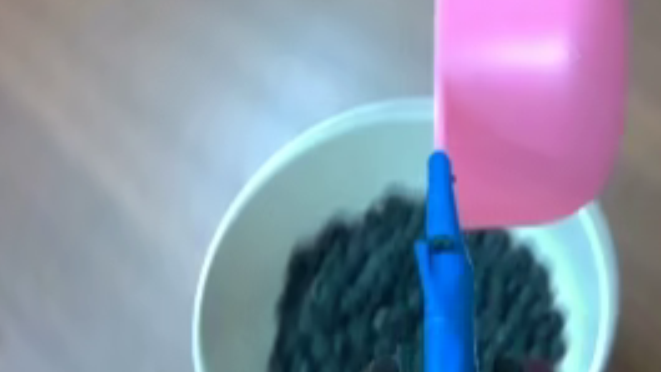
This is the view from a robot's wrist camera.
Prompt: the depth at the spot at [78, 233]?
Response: about 511mm

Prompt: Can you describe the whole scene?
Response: A round white container with a heap of dark, lumpy pieces in it sits on a brownish surface. Above it, a blue gripper finger meets the edge of a smooth pink container. The view is from above and a little blurry.

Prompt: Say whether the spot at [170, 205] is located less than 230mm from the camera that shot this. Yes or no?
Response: no

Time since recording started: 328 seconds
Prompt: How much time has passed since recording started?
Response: 328 seconds have passed since recording started.

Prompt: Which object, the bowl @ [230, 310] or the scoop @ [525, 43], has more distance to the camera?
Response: the bowl

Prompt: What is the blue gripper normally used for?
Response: Grasping and holding objects

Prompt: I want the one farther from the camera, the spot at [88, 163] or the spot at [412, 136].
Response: the spot at [88, 163]

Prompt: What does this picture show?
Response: A blue gripper is holding a pink container over a round white container partly filled with dark pieces.

